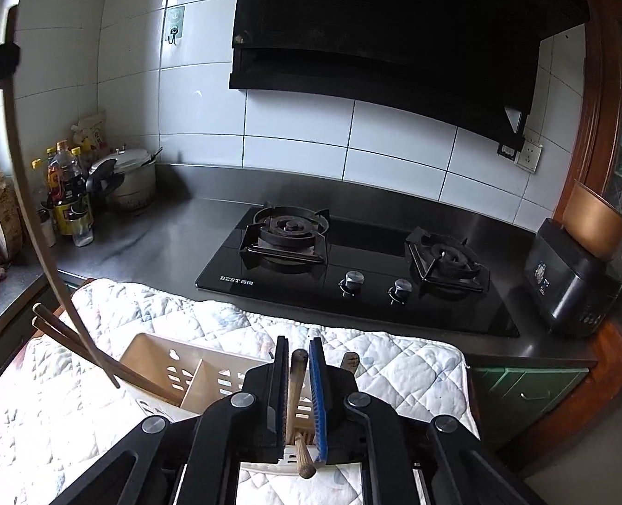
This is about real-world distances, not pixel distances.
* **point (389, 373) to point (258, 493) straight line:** 25.9 cm
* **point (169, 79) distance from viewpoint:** 76.1 cm
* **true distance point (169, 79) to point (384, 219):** 88.4 cm
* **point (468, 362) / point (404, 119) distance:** 68.8 cm
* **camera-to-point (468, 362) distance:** 48.6 cm
